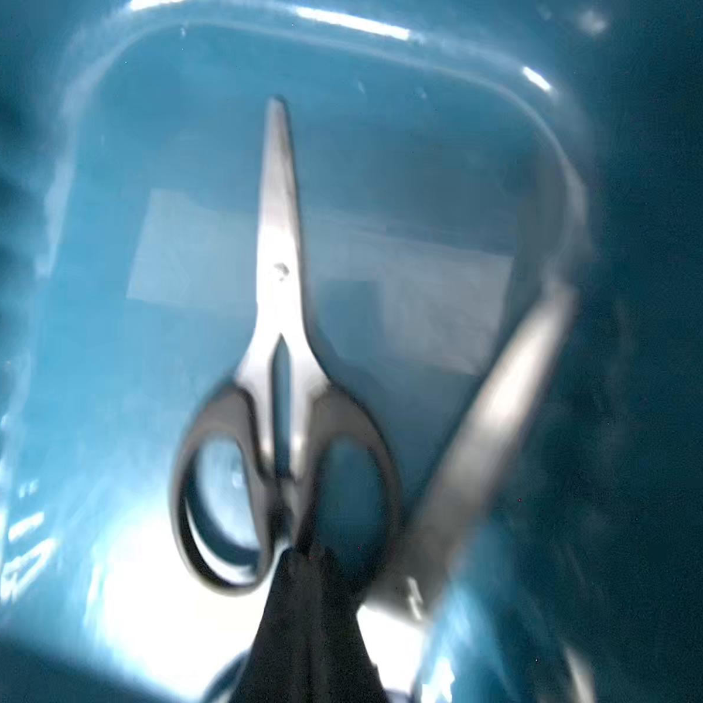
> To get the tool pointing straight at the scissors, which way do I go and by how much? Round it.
right 0cm and up 3cm
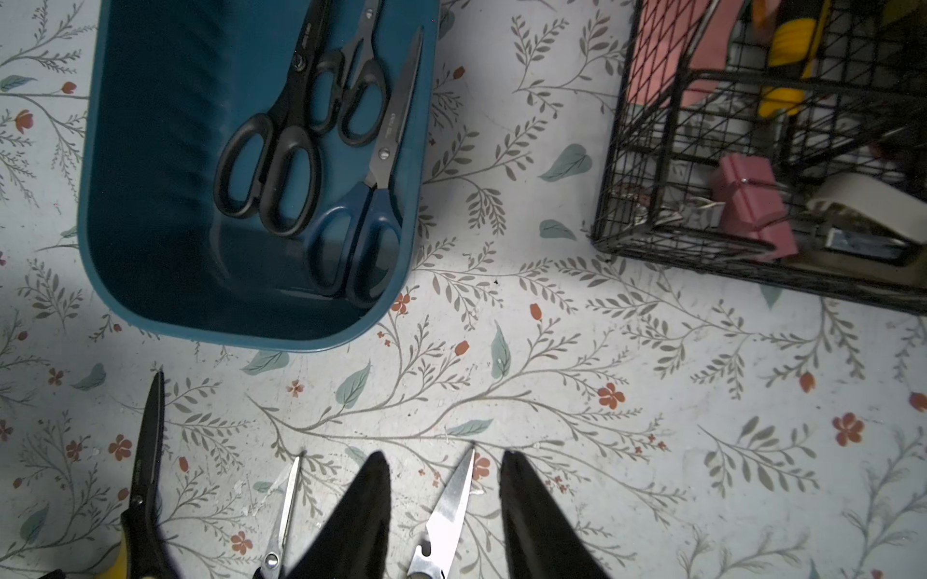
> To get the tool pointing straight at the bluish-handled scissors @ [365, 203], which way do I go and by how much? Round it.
left 6cm and up 4cm
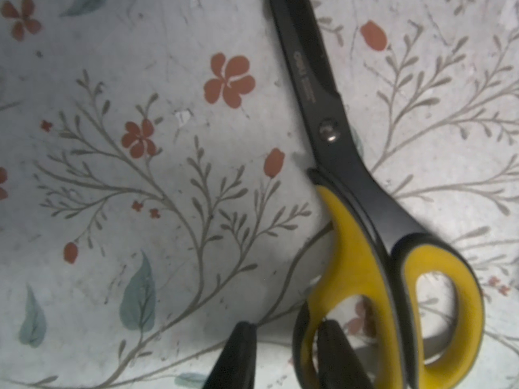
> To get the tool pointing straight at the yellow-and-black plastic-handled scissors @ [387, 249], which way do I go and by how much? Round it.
right 3cm and up 3cm
